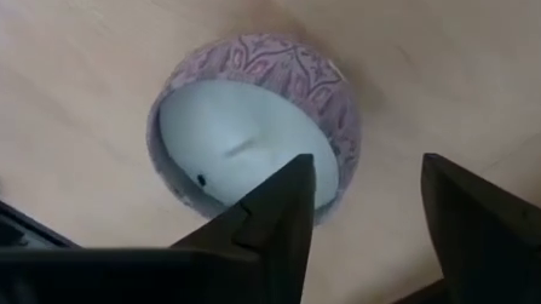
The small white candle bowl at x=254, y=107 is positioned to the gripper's left.
